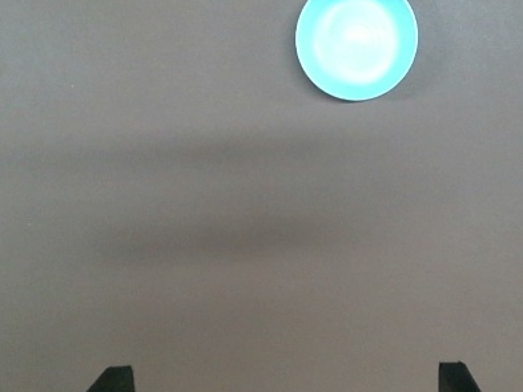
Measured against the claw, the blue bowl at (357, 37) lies right.
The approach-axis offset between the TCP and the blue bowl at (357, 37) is 401 mm.
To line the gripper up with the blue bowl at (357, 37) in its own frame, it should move 52 mm to the right and 170 mm up.
